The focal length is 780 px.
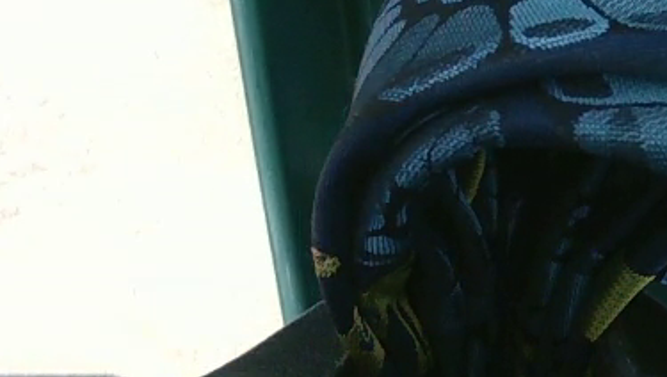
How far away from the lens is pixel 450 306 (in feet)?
0.305

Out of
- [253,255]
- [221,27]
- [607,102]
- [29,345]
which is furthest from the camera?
[29,345]

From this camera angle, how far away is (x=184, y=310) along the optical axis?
0.284m

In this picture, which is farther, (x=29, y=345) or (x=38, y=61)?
(x=29, y=345)

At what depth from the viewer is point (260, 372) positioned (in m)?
0.083

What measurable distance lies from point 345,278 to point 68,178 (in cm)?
20.4

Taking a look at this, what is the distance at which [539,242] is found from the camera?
0.095m

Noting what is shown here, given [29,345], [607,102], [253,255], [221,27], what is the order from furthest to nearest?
[29,345] > [253,255] > [221,27] > [607,102]

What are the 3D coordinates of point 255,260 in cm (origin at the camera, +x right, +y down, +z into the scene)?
(-2.5, 2.4, 27.2)

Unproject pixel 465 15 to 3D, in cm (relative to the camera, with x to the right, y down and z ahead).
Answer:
(1.5, -2.0, 8.6)

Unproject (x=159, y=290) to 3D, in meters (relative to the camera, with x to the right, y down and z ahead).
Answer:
(-0.057, 0.035, 0.283)

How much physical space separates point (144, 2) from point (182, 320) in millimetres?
109

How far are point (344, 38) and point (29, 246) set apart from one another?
13.6 centimetres

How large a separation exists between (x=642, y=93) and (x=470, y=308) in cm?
3.4

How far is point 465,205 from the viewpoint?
0.089m

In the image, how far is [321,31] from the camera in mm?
198

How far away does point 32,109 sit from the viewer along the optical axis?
0.265 metres

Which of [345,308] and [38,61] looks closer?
[345,308]

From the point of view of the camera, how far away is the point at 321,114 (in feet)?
0.633

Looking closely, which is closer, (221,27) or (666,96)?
(666,96)

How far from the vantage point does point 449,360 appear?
95 millimetres

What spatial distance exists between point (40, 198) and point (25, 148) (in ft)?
0.057

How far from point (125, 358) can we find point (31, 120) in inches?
3.52
